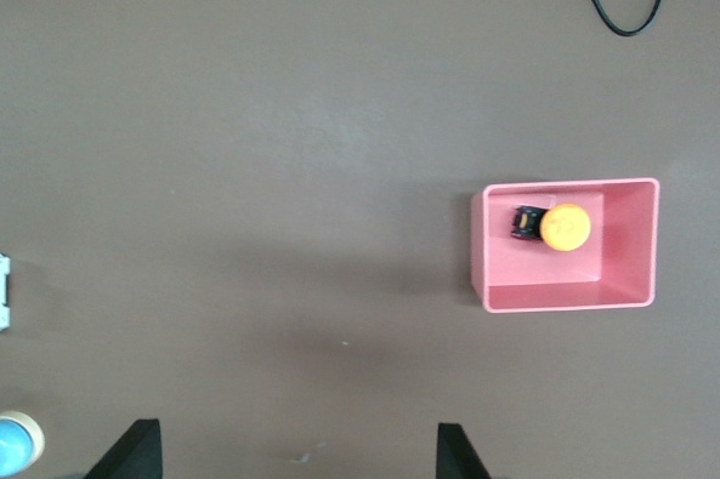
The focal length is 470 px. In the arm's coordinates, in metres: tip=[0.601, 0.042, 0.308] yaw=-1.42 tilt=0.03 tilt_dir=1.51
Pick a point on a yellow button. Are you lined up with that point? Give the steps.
Yellow button: pixel (565, 228)
Going straight down, the gripper lands at: (330, 289)
Offset right in the image ≈ 0.195 m
Offset up in the image ≈ 0.062 m
Image right, in the arm's axes = (cos(yaw), sin(yaw)) = (cos(-1.42), sin(-1.42)) = (0.150, -0.989)
Image up, in the arm's axes = (-sin(yaw), cos(yaw)) = (0.989, 0.150)
Move = offset right * image right + offset up * image up = 0.195 * (0.150, -0.989) + 0.062 * (0.989, 0.150) = (0.091, -0.184) m
New position = tip + move = (0.601, 0.042) + (0.091, -0.184) = (0.692, -0.142) m
Distance to move = sqrt(0.091^2 + (-0.184)^2) = 0.205 m
Lined up (within 0.02 m)? 0.205 >= 0.02, so no
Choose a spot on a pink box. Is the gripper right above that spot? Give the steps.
Pink box: pixel (519, 274)
Going straight down, the gripper lands at: (330, 289)
Offset right in the image ≈ 0.189 m
Offset up in the image ≈ 0.014 m
Image right, in the arm's axes = (cos(yaw), sin(yaw)) = (cos(-1.42), sin(-1.42)) = (0.150, -0.989)
Image up, in the arm's axes = (-sin(yaw), cos(yaw)) = (0.989, 0.150)
Move = offset right * image right + offset up * image up = 0.189 * (0.150, -0.989) + 0.014 * (0.989, 0.150) = (0.042, -0.185) m
New position = tip + move = (0.601, 0.042) + (0.042, -0.185) = (0.643, -0.143) m
Distance to move = sqrt(0.042^2 + (-0.185)^2) = 0.190 m
Lined up (within 0.02 m)? 0.190 >= 0.02, so no
